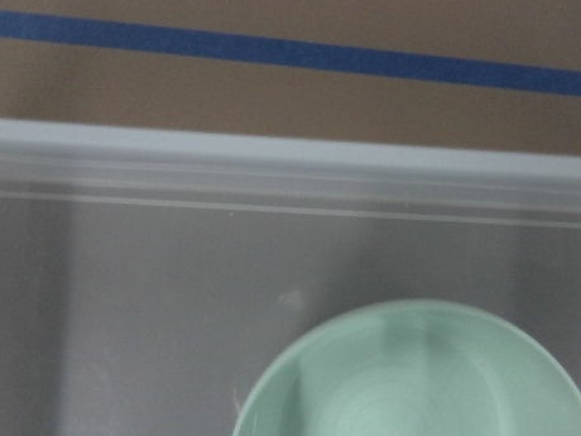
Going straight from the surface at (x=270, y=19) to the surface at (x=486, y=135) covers 10.3 centimeters.
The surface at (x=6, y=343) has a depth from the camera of 23.0 centimeters.
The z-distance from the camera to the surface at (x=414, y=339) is 23.1 centimeters.
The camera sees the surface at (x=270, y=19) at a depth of 24.0 centimeters.
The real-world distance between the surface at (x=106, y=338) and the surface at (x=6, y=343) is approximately 3.8 centimeters.
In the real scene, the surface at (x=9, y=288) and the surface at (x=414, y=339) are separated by 16.0 centimeters, point to point.
